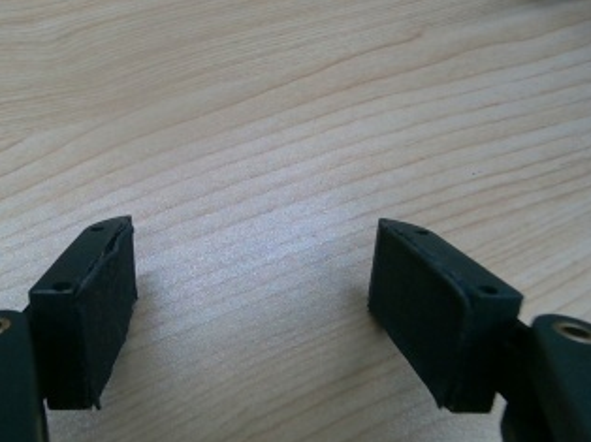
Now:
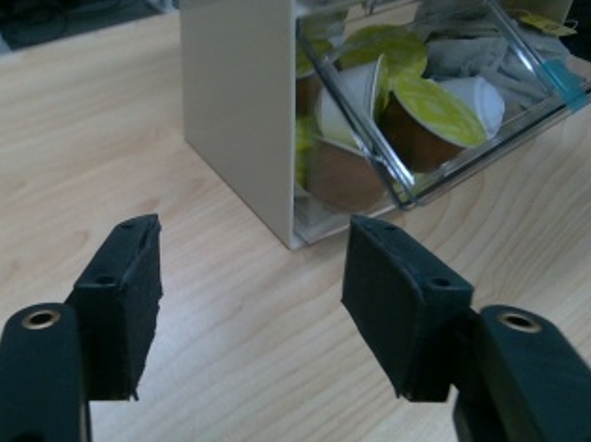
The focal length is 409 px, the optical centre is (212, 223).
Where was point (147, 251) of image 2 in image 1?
on the gripper
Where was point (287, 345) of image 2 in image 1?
[484, 80]
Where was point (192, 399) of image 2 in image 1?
[352, 109]
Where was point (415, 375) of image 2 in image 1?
on the gripper
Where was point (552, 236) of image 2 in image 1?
out of view
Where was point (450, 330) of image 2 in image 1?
on the gripper
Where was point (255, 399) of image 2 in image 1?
[438, 123]
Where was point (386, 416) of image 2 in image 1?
out of view
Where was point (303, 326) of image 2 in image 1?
[509, 65]
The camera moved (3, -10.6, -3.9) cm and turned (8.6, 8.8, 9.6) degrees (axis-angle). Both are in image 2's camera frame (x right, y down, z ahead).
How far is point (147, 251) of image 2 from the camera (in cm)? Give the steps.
In image 1: it moves with the camera, so can't triangulate
Estimated depth ≈ 8.6 cm
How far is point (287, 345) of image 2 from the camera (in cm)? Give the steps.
In image 1: (484, 80)
Lens distortion: small
Without the rotation = (484, 80) rotated by (-8.6, -8.8, -9.6) degrees = (373, 121)
Shift in y = 121 − 345 = -224 px
Pixels from centre = 121 − 223 = -102 px
Depth = (focal length × move down − pixels from centre × move ahead) ÷ shift = (409 × (-10.6) − (-102) × (-3.9)) ÷ (-224) = (-4335.4 − 397.8) ÷ (-224) = -4733.2 ÷ (-224) = 21.1 cm
